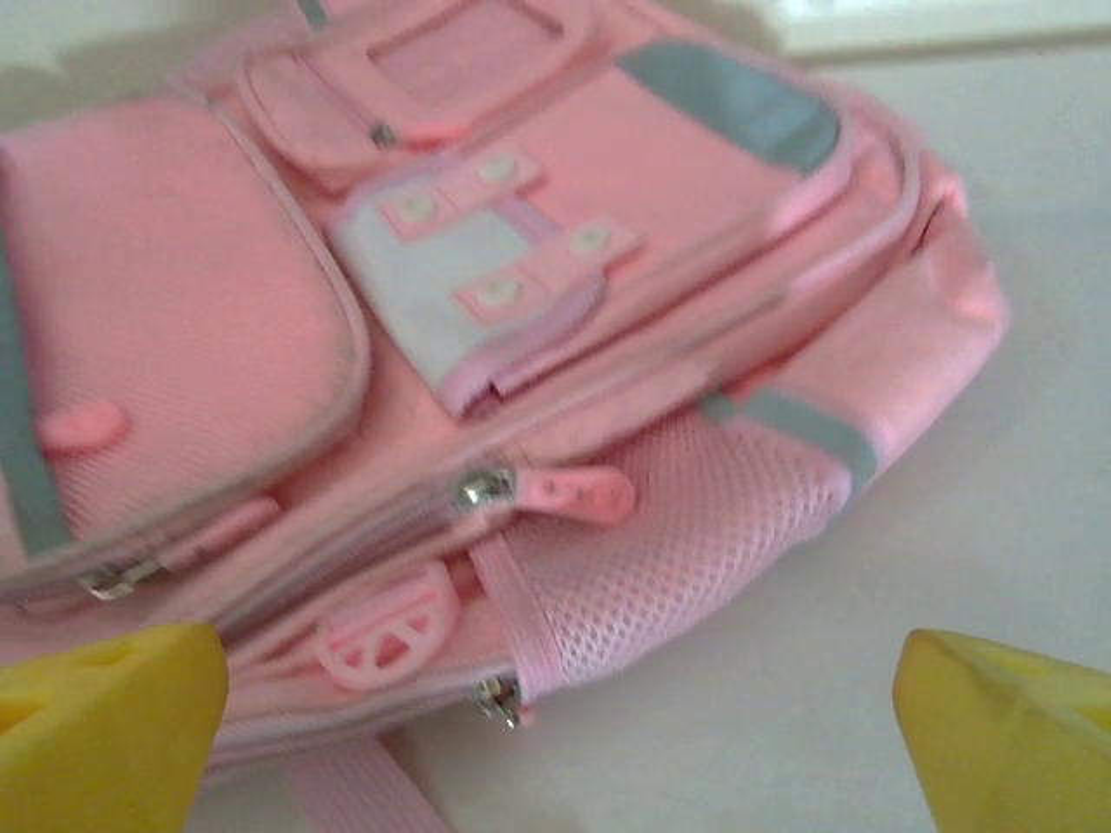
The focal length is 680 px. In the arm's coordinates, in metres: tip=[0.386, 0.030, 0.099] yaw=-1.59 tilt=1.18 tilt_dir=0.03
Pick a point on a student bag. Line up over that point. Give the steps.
Student bag: at (523, 313)
Where the gripper would land: (606, 800)
Gap right in the picture: about -0.015 m
Gap up in the picture: about 0.115 m
Picture right, in the arm's axes = (cos(yaw), sin(yaw)) = (cos(-1.59), sin(-1.59)) = (-0.019, -1.000)
Picture up, in the arm's axes = (-sin(yaw), cos(yaw)) = (1.000, -0.019)
Move = gap right * picture right + gap up * picture up = -0.015 * (-0.019, -1.000) + 0.115 * (1.000, -0.019) = (0.115, 0.013) m
New position = tip + move = (0.386, 0.030) + (0.115, 0.013) = (0.501, 0.043) m
Distance to move = sqrt(0.115^2 + 0.013^2) = 0.116 m
Lined up before the move (within 0.02 m)? 0.116 >= 0.02, so no
